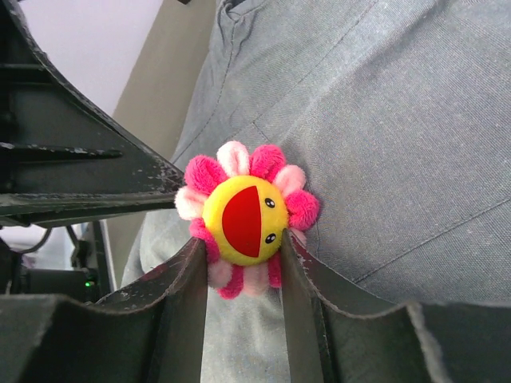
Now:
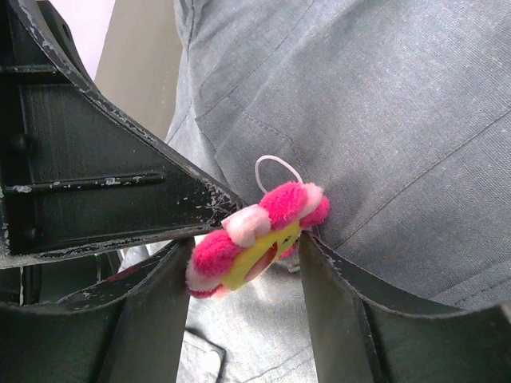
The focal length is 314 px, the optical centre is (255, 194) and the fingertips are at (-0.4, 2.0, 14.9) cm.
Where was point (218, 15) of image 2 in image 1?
[253, 50]
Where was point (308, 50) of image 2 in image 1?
[333, 96]
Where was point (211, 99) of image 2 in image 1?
[239, 124]
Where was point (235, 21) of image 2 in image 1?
[268, 57]
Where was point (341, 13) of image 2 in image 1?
[362, 63]
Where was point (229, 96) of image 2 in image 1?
[254, 123]
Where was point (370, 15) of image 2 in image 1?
[397, 67]
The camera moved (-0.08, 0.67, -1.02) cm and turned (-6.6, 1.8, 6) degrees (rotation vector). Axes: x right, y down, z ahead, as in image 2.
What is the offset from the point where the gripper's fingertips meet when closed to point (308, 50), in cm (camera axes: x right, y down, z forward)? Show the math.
Same point in image 1: (333, 96)
Lens distortion: small
Without the rotation = (333, 96) rotated by (6.6, -1.8, -6) degrees = (313, 48)
Parallax in x = 313 - 308 = 5 px, too small to triangulate
Depth by eye ≈ 15.6 cm
Right of the camera = (x - centre x) * depth / focal length = (308 - 255) * 15.6 / 314 = 2.6 cm
Down from the camera = (y - centre y) * depth / focal length = (50 - 194) * 15.6 / 314 = -7.2 cm
Offset = (right, down, depth) - fingertips = (2.6, -7.2, 15.6) - (-0.4, 2.0, 14.9) = (3.0, -9.2, 0.7) cm
Between the fingers? no
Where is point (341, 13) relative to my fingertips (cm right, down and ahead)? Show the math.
Same point in image 1: (362, 63)
Lens distortion: small
Without the rotation = (362, 63) rotated by (6.6, -1.8, -6) degrees = (340, 9)
Parallax in y = 9 - 13 = -4 px, too small to triangulate
Depth by eye ≈ 14.3 cm
Right of the camera = (x - centre x) * depth / focal length = (341 - 255) * 14.3 / 314 = 3.9 cm
Down from the camera = (y - centre y) * depth / focal length = (13 - 194) * 14.3 / 314 = -8.2 cm
Offset = (right, down, depth) - fingertips = (3.9, -8.2, 14.3) - (-0.4, 2.0, 14.9) = (4.3, -10.2, -0.6) cm
Between the fingers? no
